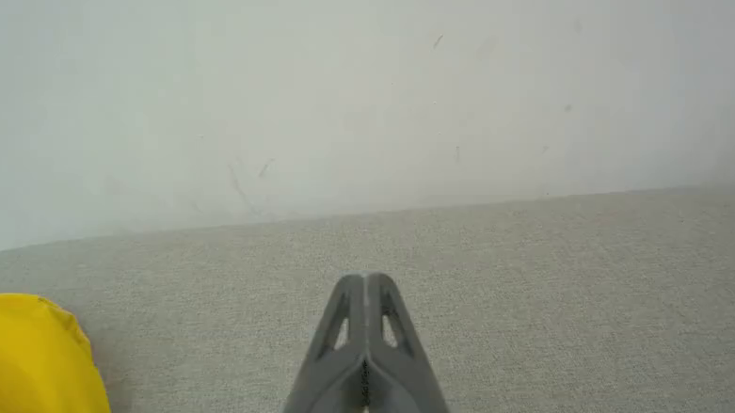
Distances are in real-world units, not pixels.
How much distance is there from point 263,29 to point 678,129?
496mm

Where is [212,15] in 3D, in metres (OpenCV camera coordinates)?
(-0.152, -0.186, 0.461)

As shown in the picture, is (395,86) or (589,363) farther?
(395,86)

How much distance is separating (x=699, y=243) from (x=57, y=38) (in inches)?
23.96

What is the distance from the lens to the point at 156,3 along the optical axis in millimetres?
453

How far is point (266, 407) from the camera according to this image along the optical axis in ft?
0.798

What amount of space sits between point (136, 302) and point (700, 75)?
0.619 meters

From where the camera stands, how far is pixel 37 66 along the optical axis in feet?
1.563

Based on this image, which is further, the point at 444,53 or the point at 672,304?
the point at 444,53

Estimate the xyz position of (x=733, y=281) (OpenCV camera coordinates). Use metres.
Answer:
(0.252, 0.052, 0.307)

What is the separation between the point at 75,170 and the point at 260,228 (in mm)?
272

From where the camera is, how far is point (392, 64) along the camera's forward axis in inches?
19.54

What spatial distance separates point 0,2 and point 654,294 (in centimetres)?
61.3

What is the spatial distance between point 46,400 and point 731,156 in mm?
736

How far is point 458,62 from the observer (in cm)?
49.9

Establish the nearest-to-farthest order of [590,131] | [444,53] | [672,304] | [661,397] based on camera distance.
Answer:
[661,397], [672,304], [444,53], [590,131]

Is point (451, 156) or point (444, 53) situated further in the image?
point (451, 156)

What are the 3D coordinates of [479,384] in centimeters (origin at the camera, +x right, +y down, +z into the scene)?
(6.0, 9.6, 24.6)

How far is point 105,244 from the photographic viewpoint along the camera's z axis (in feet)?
1.390

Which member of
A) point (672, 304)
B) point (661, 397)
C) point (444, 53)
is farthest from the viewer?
point (444, 53)

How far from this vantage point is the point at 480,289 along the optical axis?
0.314m

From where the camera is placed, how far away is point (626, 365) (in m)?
0.249

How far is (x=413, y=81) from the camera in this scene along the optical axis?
50.7 centimetres
